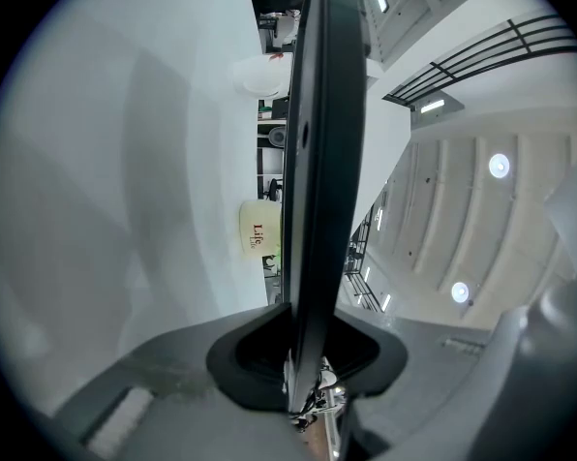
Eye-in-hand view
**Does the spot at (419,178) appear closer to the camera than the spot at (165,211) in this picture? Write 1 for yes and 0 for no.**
0

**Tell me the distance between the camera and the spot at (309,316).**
0.07 metres.

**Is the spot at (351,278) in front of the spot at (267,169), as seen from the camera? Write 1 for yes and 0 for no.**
0

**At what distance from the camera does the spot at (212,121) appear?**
0.15 metres.

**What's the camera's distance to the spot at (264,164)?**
2.89 metres.

